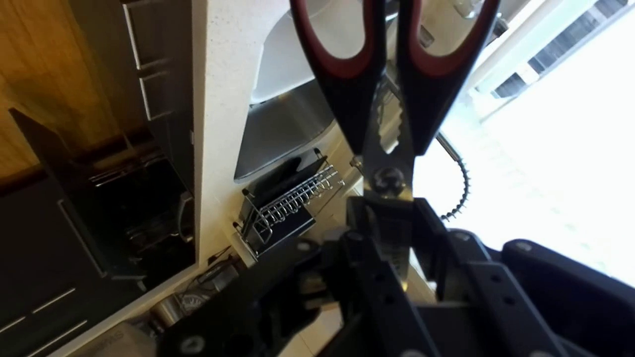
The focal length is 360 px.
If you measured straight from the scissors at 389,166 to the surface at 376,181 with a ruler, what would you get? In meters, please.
0.008 m.

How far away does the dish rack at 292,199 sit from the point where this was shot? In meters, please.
1.253 m.

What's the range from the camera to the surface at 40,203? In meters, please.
1.771 m.

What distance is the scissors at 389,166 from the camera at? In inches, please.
5.9 in.

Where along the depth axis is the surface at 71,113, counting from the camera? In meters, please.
1.708 m.

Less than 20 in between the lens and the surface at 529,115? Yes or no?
No.

